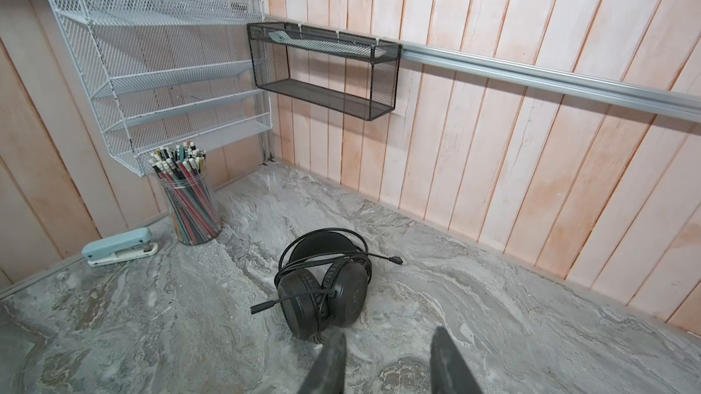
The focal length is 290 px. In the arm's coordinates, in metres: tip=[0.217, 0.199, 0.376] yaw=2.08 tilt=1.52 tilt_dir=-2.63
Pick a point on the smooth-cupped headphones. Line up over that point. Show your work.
Smooth-cupped headphones: at (317, 307)
Going straight down, the gripper lands: below the image
Gap right in the image ≈ -0.079 m
Gap up in the image ≈ 0.225 m
Image right, in the arm's axes = (cos(yaw), sin(yaw)) = (cos(2.08), sin(2.08)) = (-0.487, 0.873)
Image up, in the arm's axes = (-sin(yaw), cos(yaw)) = (-0.873, -0.487)
Move = gap right × image right + gap up × image up = -0.079 × (-0.487, 0.873) + 0.225 × (-0.873, -0.487) = (-0.158, -0.179) m
New position = tip + move = (0.217, 0.199) + (-0.158, -0.179) = (0.059, 0.020) m
Length of the move = √((-0.158)² + (-0.179)²) = 0.239 m
Lined up before moving (within 0.02 m)? 0.239 ≥ 0.02, so no
